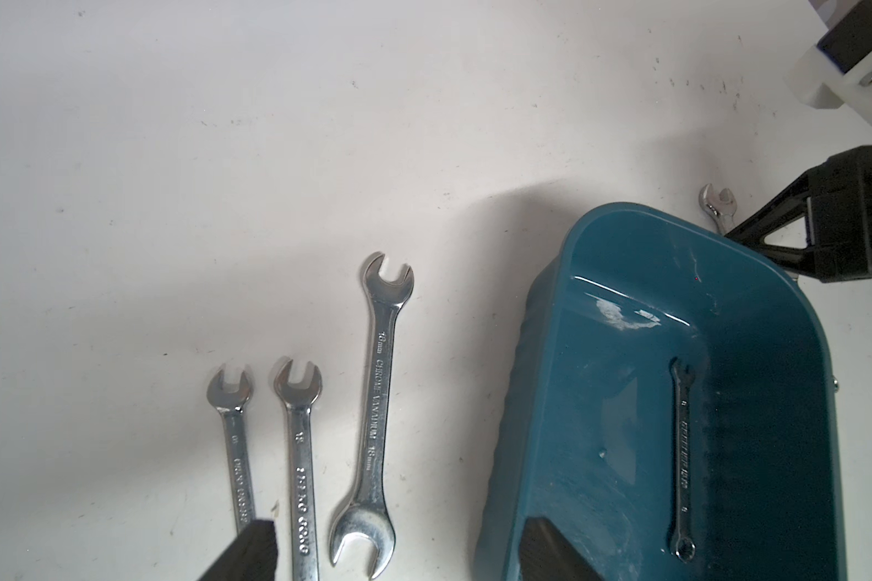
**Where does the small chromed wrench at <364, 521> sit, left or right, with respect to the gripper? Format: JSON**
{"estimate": "left"}

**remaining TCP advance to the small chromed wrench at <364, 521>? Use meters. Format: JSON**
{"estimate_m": 0.074}

